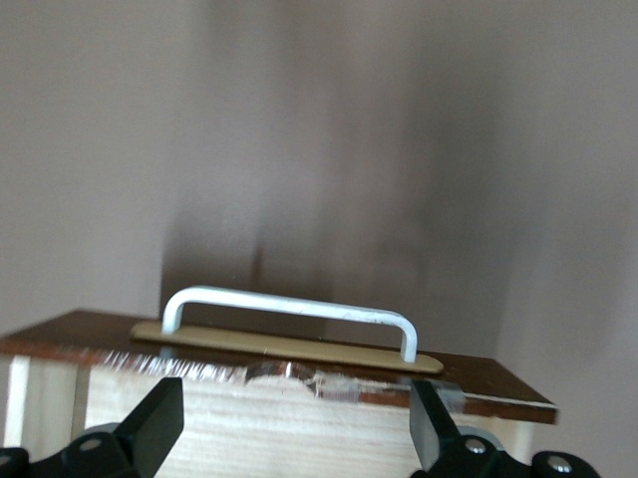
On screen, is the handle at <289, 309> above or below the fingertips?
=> above
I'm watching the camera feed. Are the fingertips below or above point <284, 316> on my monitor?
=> below
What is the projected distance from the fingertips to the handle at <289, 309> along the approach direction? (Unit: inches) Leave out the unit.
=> 4.1
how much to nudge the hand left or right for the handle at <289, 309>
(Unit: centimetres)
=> left: 1.2
